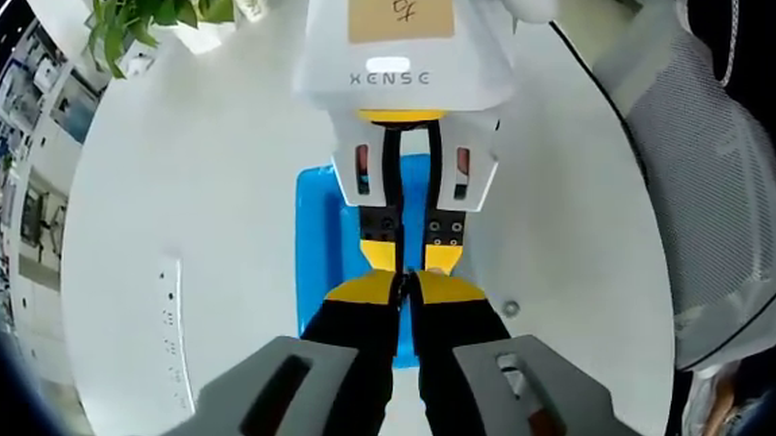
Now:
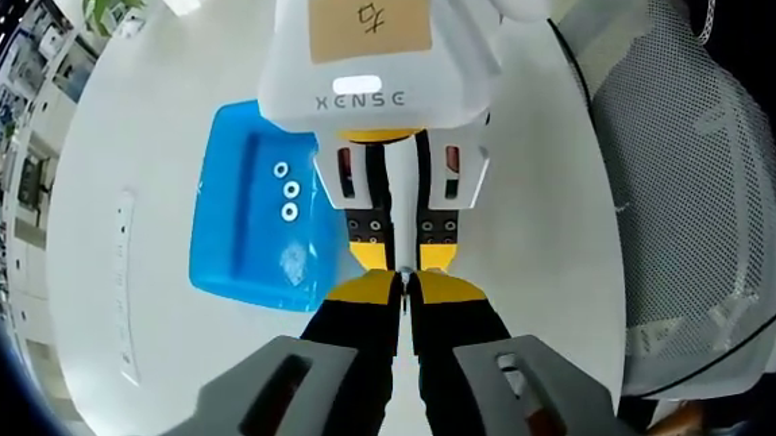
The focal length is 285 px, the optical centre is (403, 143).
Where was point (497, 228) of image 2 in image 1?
[573, 253]
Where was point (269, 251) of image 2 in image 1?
hidden
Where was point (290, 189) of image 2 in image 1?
hidden
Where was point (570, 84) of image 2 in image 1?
[609, 120]
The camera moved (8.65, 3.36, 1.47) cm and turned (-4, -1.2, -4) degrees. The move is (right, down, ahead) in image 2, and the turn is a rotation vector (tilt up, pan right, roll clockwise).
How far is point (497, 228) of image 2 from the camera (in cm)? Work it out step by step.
Same point in image 1: (573, 253)
Lens distortion: too large to triangulate
Depth ≈ 21.6 cm
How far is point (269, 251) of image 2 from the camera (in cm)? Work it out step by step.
Same point in image 1: hidden, so can't triangulate
Depth ≈ 22.0 cm
